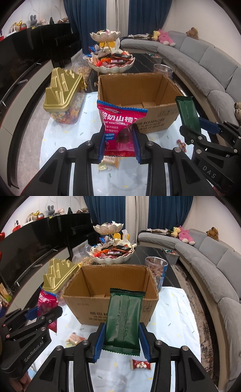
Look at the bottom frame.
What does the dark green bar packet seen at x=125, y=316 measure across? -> ~4.3 cm.
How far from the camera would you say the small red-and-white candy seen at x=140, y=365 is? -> ~20.5 cm.
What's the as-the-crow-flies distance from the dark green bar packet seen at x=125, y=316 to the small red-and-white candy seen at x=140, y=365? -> ~18.4 cm.
